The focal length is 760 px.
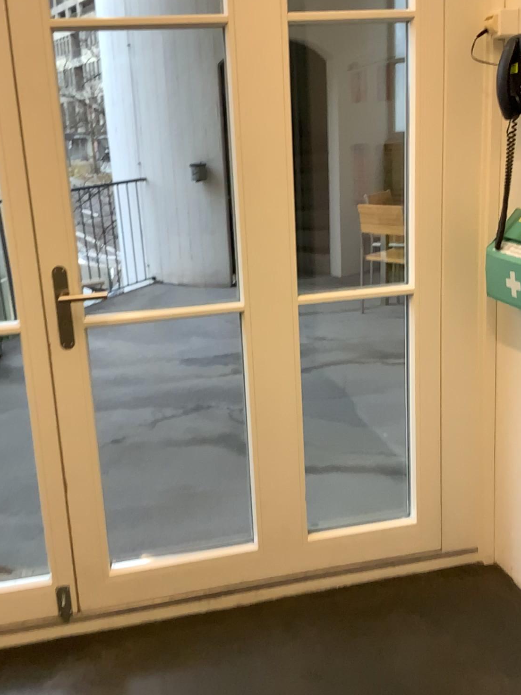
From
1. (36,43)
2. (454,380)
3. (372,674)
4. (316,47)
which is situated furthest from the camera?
(316,47)

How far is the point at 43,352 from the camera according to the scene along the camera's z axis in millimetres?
2062

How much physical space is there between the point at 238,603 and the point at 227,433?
4.56ft

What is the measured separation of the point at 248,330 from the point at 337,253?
1.74m

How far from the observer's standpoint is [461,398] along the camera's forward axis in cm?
241

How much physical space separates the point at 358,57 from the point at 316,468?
5.92 ft

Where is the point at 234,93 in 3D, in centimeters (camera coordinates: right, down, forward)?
(-7, -70, 205)

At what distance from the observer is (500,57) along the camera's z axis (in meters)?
1.99

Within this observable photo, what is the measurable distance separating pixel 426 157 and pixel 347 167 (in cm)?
129

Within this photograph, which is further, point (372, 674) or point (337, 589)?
point (337, 589)

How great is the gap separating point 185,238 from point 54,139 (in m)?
2.61

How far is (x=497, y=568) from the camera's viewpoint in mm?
2528

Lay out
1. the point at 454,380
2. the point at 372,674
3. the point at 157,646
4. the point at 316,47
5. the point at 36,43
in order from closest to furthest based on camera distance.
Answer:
the point at 36,43
the point at 372,674
the point at 157,646
the point at 454,380
the point at 316,47

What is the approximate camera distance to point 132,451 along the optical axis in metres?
3.55

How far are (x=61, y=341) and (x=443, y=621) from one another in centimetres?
138

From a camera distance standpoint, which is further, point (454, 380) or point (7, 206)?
point (454, 380)

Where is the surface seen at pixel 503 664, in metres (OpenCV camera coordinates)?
(0.66, 0.85, 2.10)

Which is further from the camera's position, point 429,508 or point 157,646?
point 429,508

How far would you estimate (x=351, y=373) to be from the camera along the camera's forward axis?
3.73 metres

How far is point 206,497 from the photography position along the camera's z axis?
3.11 m

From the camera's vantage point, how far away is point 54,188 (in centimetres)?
199

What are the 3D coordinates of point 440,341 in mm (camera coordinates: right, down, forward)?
(555, -19, 2347)

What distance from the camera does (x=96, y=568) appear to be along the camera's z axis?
7.46 ft
